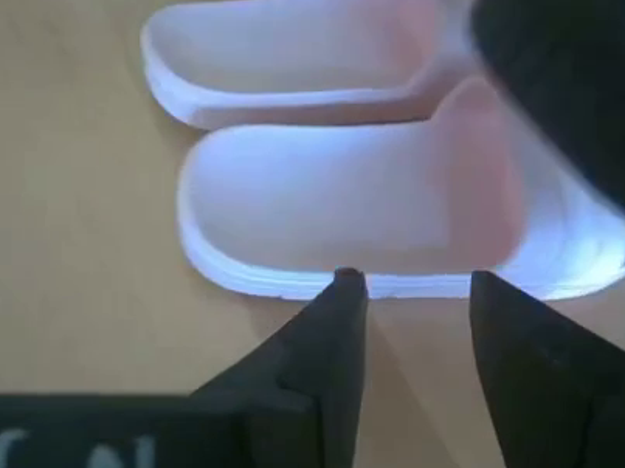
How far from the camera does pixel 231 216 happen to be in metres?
0.21

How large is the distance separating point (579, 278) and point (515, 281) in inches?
1.27

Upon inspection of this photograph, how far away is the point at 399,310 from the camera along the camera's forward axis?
0.23 m

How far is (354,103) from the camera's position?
0.848 feet

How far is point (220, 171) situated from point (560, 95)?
159 millimetres

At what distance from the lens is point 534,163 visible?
0.21 m

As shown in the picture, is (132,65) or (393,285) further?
(132,65)

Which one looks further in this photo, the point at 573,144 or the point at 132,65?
the point at 132,65

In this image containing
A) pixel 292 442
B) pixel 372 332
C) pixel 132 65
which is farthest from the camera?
pixel 132 65

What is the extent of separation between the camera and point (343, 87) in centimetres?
26.6

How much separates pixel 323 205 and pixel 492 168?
0.08m

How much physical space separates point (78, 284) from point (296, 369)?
17.2cm

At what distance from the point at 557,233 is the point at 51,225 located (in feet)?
0.70

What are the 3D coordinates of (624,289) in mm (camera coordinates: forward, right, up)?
(249, 164, -29)

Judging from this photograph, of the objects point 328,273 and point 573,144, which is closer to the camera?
point 573,144

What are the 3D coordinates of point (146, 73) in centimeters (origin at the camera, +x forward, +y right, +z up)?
(25.2, -7.9, 7.8)

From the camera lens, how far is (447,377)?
0.21 metres

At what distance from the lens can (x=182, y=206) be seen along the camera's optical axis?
0.668ft

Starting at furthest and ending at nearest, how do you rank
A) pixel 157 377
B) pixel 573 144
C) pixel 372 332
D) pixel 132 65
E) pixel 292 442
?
pixel 132 65 → pixel 372 332 → pixel 157 377 → pixel 573 144 → pixel 292 442

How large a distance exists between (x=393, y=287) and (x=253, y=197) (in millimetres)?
70

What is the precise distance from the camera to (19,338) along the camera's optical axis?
20.0 centimetres

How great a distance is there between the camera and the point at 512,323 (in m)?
0.08

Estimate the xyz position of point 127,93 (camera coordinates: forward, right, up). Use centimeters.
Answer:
(26.8, -9.3, 7.2)
